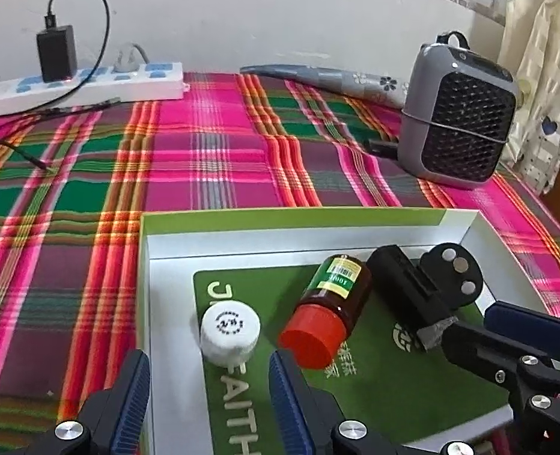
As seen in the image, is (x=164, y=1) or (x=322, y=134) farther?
(x=164, y=1)

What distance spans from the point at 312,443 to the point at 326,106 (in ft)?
1.416

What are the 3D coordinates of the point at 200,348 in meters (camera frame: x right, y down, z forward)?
(-0.038, 0.059, 0.170)

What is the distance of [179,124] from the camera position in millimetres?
348

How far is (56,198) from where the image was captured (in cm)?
23.5

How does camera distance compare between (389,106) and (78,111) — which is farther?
(389,106)

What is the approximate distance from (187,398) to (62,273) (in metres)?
0.108

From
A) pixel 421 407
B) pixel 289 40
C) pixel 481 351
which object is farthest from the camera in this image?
pixel 289 40

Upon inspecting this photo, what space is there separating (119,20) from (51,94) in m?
0.231

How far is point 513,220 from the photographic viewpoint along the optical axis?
33.8 centimetres

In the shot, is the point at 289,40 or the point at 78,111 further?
the point at 289,40

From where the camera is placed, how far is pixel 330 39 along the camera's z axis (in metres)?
0.613

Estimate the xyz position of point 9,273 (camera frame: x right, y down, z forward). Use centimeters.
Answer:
(-16.2, 2.5, 18.0)

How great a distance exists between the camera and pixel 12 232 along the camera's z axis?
0.671 feet

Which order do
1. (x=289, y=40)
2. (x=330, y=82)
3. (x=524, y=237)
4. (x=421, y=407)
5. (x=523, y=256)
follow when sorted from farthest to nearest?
1. (x=289, y=40)
2. (x=330, y=82)
3. (x=524, y=237)
4. (x=523, y=256)
5. (x=421, y=407)

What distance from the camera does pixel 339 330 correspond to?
16.4 cm

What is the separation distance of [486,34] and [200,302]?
86.6cm

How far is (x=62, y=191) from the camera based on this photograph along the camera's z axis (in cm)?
24.1

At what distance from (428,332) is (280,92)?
0.369 meters

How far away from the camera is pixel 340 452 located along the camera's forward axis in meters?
0.072

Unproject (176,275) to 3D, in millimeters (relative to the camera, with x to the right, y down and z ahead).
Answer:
(-58, 27, 201)

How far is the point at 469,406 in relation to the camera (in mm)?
171
